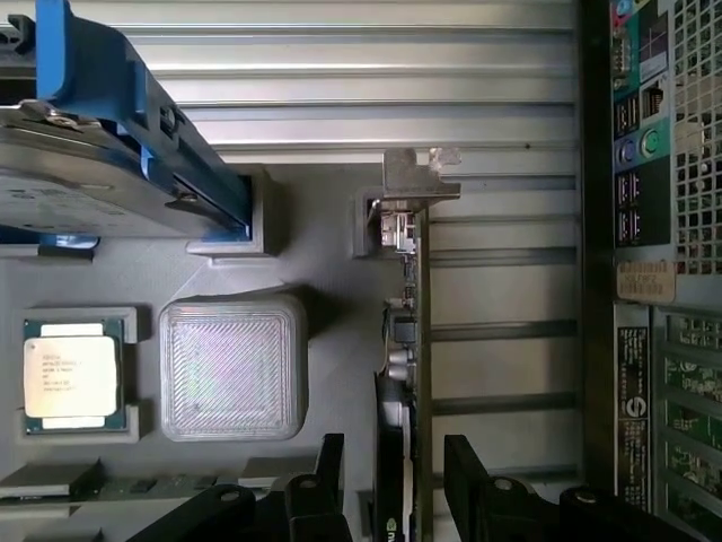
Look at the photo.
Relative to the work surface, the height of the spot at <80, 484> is 25 millimetres.
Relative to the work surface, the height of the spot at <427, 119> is 0 millimetres.
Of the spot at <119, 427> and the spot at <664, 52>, the spot at <119, 427> is lower.
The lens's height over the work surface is 236 millimetres.
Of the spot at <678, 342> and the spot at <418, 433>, the spot at <418, 433> is higher.
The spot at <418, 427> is 79 millimetres above the work surface.
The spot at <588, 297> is 19 millimetres above the work surface.
